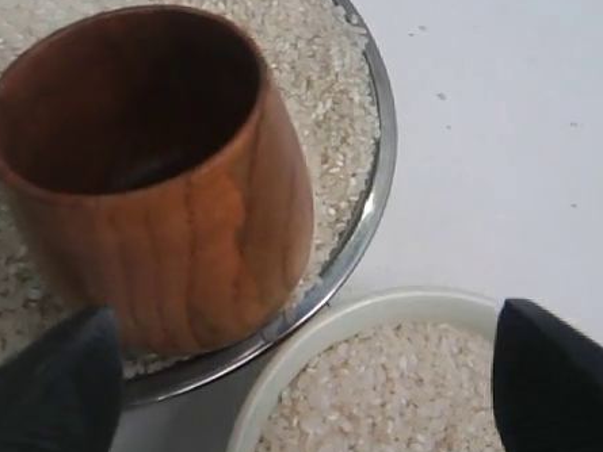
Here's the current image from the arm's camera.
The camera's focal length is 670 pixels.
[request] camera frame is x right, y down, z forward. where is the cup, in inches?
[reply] (-1.0, -0.1, 5.2)
